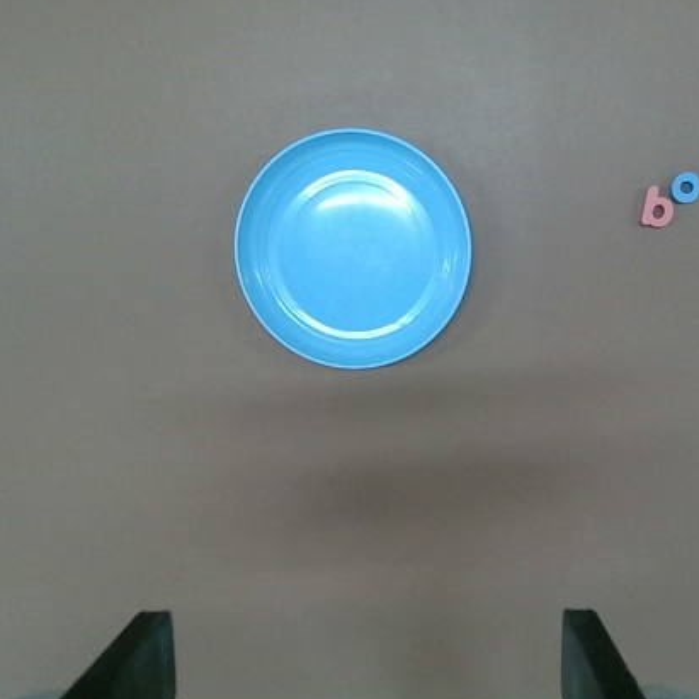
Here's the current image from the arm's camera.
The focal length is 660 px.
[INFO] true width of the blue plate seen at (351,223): 7.8 in
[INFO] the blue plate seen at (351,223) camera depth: 22.1 in
